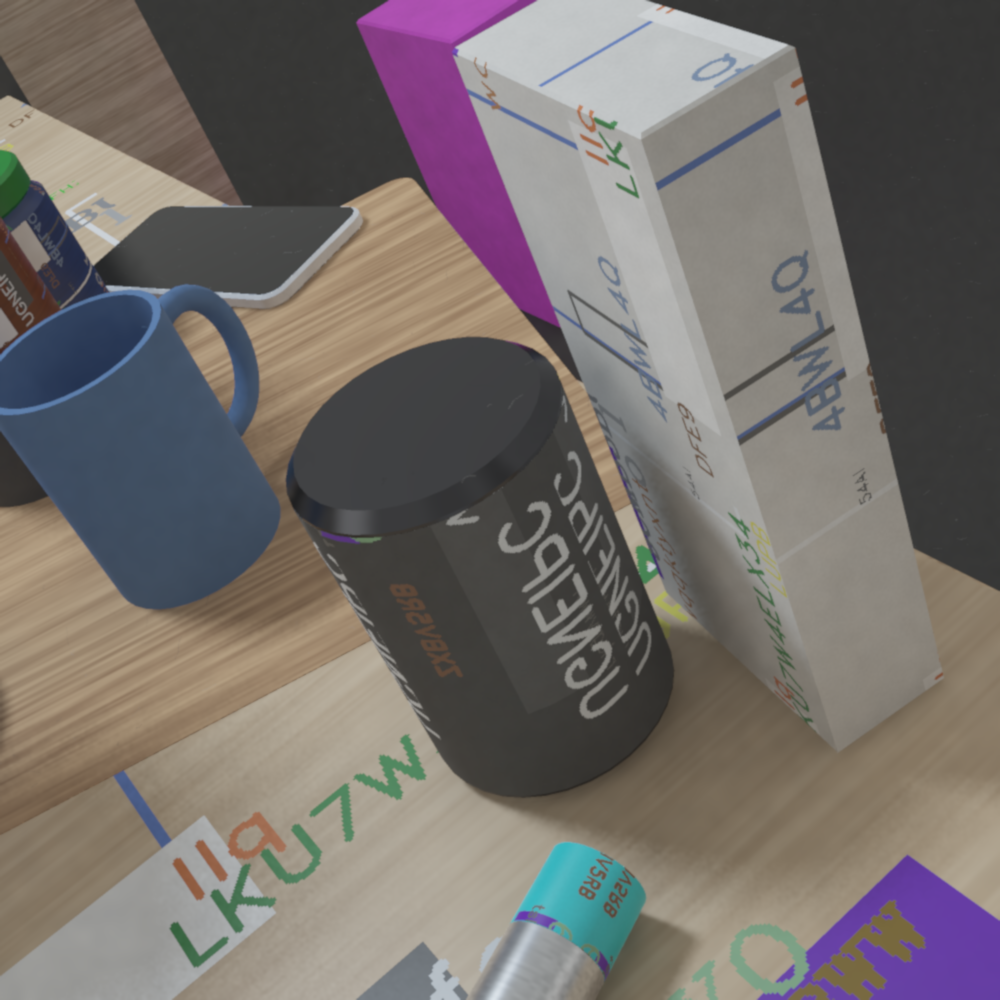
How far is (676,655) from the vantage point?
410 millimetres

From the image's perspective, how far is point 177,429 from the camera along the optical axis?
48.2 centimetres

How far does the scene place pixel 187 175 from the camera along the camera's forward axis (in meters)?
2.37

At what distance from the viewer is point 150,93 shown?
2.29 m

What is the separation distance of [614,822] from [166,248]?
18.85 inches

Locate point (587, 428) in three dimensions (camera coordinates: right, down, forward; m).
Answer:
(0.032, -0.026, 0.507)

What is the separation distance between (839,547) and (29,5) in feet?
6.95

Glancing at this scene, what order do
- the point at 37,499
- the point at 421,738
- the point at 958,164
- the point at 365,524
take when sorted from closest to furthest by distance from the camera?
the point at 365,524, the point at 421,738, the point at 37,499, the point at 958,164

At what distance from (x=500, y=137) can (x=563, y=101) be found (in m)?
0.05

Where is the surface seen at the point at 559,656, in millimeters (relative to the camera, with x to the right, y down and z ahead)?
(15, 40, 354)

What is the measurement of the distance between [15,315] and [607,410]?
1.005 feet

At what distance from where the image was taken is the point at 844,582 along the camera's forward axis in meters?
0.34

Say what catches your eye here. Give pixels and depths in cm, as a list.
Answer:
- box (715, 336): 28.4 cm
- can (486, 563): 33.0 cm

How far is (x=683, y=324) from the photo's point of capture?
0.29 m

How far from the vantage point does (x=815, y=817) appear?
35.2 centimetres

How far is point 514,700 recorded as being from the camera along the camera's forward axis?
0.36 m

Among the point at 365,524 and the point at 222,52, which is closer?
the point at 365,524

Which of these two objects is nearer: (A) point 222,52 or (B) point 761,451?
(B) point 761,451
